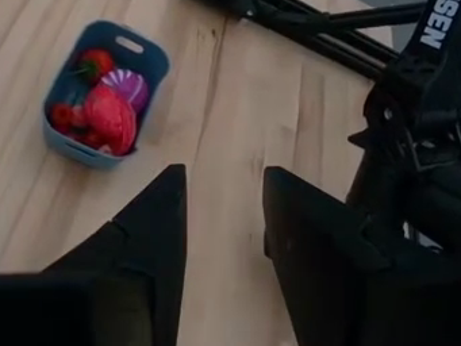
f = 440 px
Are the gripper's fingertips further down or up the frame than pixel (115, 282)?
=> Up.
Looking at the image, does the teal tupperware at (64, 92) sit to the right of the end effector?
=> No.
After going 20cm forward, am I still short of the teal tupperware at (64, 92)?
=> Yes.
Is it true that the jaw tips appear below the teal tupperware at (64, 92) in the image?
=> Yes.
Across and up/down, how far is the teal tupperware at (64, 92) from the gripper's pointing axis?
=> Left: 14.3cm, then down: 8.5cm.
